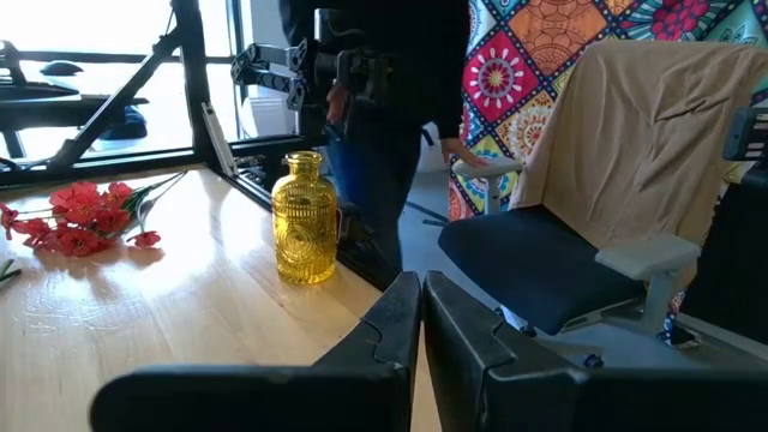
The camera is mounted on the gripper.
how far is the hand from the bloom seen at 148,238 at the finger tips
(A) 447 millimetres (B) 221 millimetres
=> (A)
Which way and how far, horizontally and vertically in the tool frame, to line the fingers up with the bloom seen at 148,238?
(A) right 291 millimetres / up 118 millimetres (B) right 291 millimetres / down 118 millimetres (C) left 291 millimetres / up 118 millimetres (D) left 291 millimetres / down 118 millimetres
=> (D)
